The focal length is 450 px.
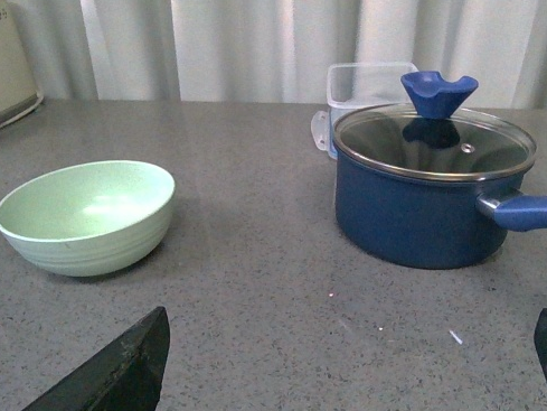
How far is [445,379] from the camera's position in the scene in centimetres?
26.2

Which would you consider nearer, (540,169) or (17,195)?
(17,195)

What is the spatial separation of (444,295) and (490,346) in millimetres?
55

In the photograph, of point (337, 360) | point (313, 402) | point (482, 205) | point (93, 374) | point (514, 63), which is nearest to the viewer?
point (93, 374)

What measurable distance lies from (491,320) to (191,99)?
63.9cm

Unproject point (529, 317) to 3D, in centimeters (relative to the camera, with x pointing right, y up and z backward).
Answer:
(18.4, -8.1, -30.4)

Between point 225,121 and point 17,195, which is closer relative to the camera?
point 17,195

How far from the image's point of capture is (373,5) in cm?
67.4

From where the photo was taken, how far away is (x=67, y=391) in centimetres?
7.2

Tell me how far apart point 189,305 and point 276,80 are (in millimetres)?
531

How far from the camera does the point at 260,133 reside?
25.63 inches

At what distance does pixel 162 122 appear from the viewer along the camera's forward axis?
708mm

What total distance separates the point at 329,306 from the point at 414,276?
79mm

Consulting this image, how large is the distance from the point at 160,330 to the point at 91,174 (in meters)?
0.367

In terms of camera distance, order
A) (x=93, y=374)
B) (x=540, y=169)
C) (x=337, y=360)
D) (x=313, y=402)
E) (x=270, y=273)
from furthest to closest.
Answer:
(x=540, y=169)
(x=270, y=273)
(x=337, y=360)
(x=313, y=402)
(x=93, y=374)

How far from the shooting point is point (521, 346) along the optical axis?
281 millimetres

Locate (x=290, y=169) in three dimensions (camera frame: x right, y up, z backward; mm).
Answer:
(21, 43, -539)

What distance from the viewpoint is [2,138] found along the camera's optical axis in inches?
26.32

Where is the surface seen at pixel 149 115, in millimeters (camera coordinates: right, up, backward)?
(-198, 143, -736)

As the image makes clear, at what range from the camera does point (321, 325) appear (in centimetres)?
31.0

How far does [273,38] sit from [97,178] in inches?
16.99

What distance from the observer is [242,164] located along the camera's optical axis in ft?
1.832

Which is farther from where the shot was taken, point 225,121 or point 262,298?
point 225,121
